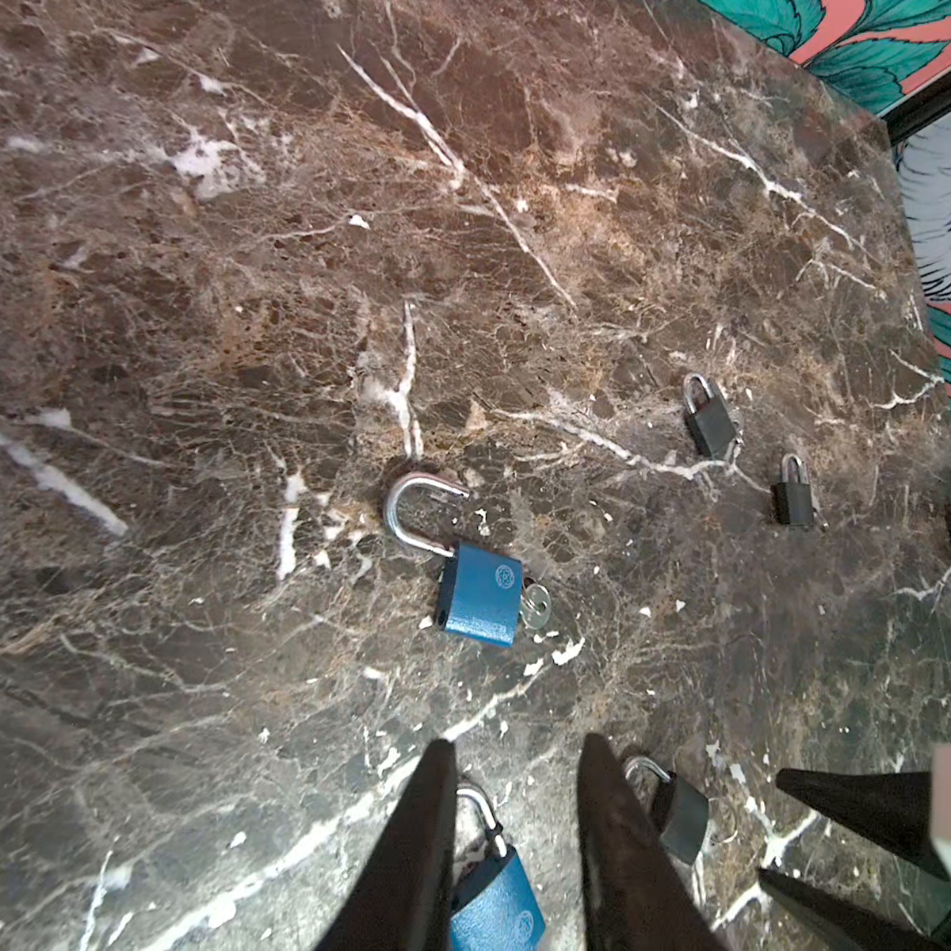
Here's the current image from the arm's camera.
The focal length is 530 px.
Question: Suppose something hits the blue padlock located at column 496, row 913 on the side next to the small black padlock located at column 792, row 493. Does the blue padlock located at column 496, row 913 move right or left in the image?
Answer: left

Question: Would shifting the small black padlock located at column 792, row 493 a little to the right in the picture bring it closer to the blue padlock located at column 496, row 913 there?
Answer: no

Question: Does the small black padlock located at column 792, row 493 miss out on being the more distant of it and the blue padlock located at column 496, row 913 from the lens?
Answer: no

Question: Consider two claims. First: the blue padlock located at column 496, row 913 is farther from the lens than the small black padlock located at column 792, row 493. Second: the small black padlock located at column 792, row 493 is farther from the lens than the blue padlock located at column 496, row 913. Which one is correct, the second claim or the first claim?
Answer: the second claim

